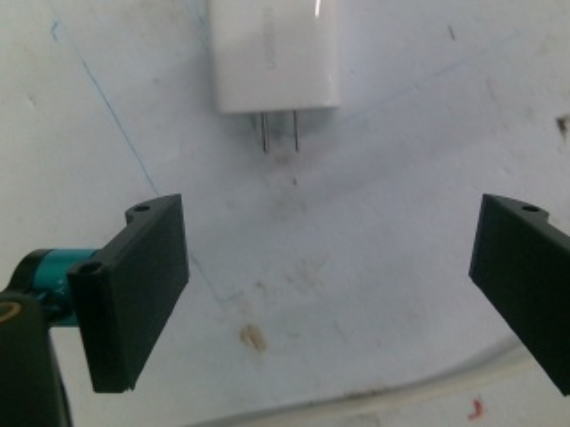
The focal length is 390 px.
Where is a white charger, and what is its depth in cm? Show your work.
Position in the image: (273, 36)
Endpoints: (214, 75), (337, 75)
Span in pixels = 337 - 214 = 123 px
Physical span ≈ 4.2 cm
Depth = focal length × physical span / span in pixels = 390 × 4.2 / 123 = 13.3 cm
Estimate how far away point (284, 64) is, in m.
0.13
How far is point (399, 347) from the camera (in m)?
0.18
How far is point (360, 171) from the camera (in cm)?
16.6
